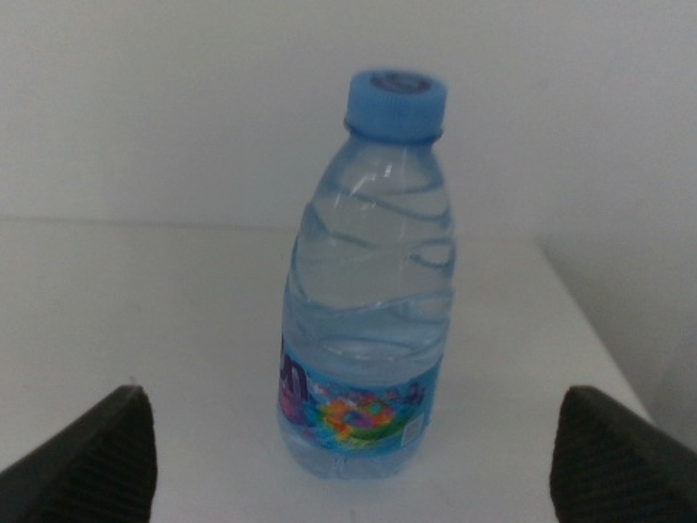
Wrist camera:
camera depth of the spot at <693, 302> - 0.535 m
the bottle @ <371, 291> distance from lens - 0.229 m
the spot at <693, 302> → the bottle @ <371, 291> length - 0.405 m
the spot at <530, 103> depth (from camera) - 0.433 m
